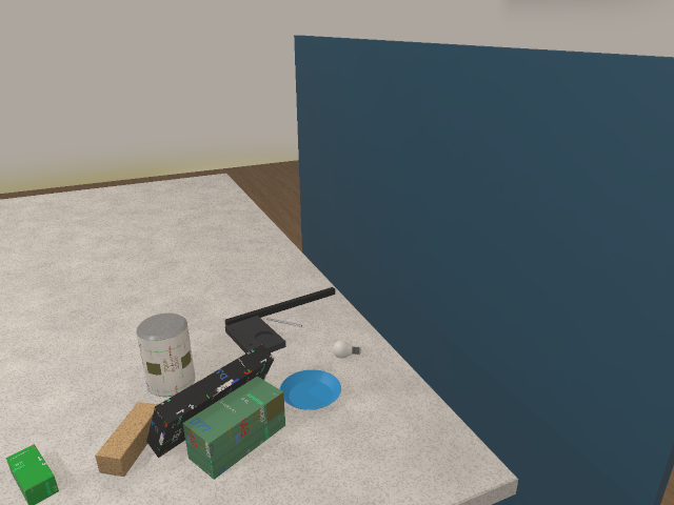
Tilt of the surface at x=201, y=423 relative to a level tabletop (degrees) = 0
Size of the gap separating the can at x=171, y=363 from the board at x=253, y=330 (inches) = 4
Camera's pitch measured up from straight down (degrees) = 66
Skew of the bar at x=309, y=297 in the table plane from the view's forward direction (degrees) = 58
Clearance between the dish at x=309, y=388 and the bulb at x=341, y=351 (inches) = 2
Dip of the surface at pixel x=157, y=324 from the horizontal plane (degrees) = 0
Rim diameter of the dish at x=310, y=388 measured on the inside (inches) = 4
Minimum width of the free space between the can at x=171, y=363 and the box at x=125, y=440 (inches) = 2
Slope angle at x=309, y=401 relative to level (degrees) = 0
